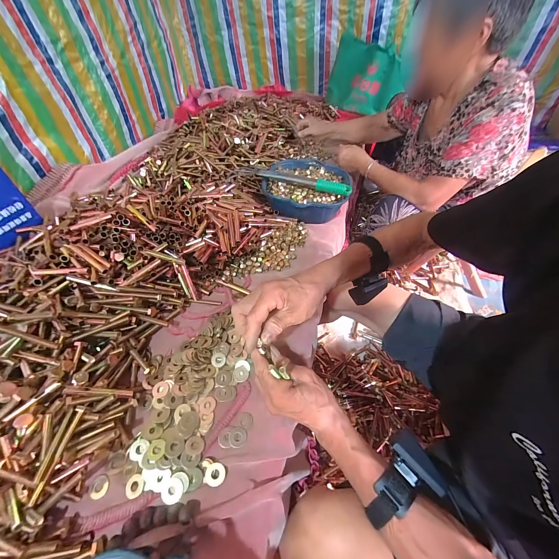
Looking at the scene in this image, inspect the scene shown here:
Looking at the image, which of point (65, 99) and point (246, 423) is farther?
point (65, 99)

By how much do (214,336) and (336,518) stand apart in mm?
304

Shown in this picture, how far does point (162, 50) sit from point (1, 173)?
35.95 inches

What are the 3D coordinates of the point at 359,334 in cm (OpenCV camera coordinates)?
(29.6, 20.4, 94.6)

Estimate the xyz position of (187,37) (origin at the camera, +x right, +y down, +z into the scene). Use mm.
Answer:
(-434, -1146, 1202)

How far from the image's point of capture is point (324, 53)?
1.24 m

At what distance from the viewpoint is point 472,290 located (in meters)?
1.04

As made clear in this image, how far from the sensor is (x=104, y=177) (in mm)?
860

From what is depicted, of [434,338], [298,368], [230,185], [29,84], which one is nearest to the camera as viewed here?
[298,368]

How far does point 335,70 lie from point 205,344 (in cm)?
142.0

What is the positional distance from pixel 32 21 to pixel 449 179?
1222 millimetres

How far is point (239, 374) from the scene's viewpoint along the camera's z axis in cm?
41.6

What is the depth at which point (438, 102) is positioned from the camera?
2.273 feet

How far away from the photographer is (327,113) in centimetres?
116.0

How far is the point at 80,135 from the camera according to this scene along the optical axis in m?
0.90

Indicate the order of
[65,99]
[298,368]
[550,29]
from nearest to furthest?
[298,368], [65,99], [550,29]

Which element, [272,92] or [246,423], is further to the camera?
[272,92]

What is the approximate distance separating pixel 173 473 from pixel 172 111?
147.4 centimetres

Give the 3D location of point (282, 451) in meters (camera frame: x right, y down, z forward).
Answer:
(0.005, 0.236, 0.350)

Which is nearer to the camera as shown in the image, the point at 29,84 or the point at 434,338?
the point at 434,338

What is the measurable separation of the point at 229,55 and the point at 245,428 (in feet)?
5.22

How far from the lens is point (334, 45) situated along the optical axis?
117.7 centimetres

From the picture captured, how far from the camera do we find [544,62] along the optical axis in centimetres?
105.7
